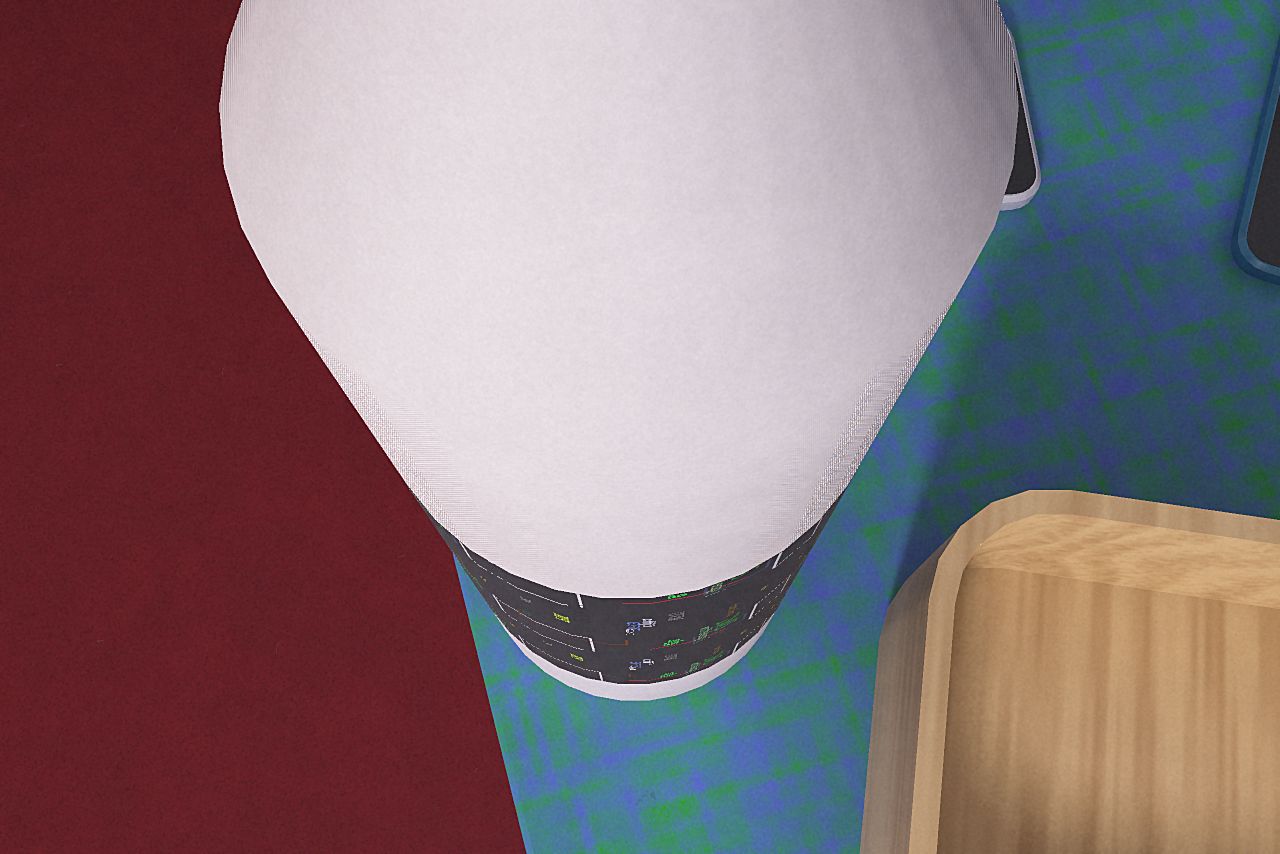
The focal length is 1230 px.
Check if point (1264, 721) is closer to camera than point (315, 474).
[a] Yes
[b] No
a
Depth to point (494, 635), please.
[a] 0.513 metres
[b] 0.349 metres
b
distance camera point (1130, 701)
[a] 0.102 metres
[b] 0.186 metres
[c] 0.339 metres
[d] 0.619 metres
c
